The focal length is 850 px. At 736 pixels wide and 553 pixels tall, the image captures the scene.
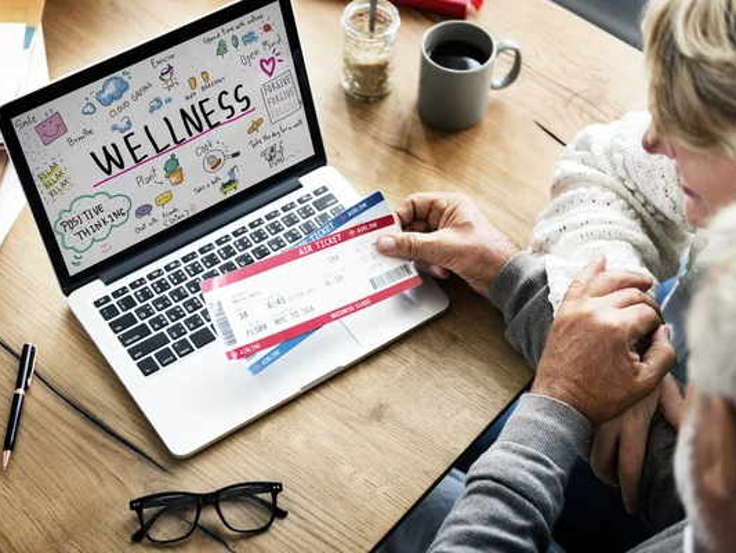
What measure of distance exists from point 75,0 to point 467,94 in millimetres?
627

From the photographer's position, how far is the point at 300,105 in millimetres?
1065

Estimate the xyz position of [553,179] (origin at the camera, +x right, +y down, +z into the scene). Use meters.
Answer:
(0.24, -0.13, 1.11)

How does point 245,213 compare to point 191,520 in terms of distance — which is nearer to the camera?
point 191,520

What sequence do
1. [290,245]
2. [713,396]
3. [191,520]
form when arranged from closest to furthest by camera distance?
[713,396] < [191,520] < [290,245]

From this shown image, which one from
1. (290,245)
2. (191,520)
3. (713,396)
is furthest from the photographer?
(290,245)

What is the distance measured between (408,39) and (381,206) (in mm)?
363

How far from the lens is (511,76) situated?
3.98 ft

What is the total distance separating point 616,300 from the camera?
3.17 ft

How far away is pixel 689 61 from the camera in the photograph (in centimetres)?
82

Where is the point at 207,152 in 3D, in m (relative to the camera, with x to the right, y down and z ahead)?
(-0.19, -0.15, 1.02)

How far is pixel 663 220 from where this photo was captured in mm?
1091

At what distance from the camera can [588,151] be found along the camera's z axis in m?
1.11

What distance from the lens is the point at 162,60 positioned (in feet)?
3.10

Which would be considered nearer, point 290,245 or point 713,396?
point 713,396

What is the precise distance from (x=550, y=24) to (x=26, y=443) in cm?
96

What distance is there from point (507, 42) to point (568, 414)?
0.54 m

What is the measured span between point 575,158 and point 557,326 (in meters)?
0.27

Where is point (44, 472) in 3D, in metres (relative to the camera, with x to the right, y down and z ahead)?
(-0.35, 0.21, 0.91)

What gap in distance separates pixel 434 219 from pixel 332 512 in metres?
0.40

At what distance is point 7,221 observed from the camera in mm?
1081

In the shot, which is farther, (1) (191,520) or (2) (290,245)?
(2) (290,245)

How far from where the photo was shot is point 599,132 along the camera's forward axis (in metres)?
1.11
